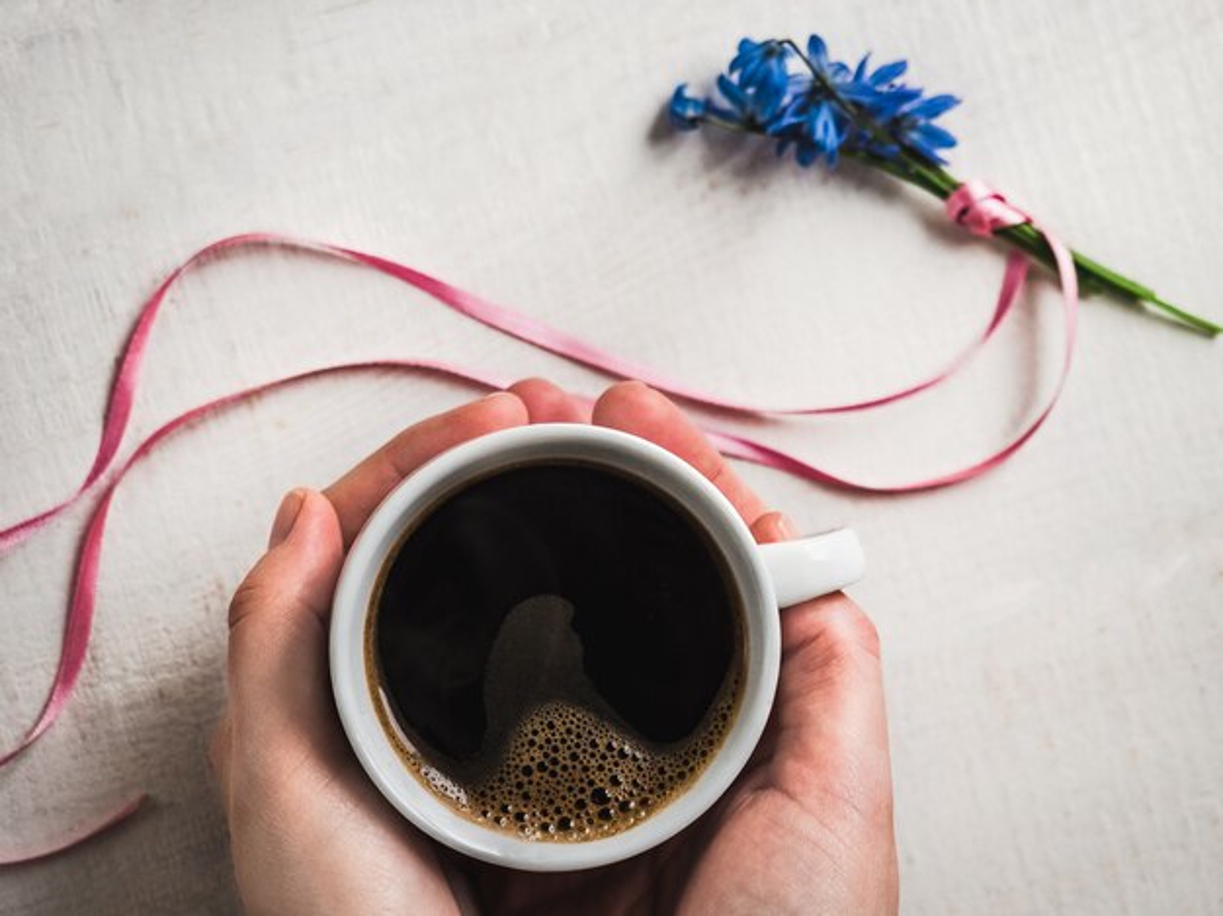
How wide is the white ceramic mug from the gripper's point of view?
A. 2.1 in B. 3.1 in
B
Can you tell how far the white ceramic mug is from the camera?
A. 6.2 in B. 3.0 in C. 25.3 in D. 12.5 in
D
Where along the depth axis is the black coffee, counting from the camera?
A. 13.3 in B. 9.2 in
A
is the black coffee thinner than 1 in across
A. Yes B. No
B
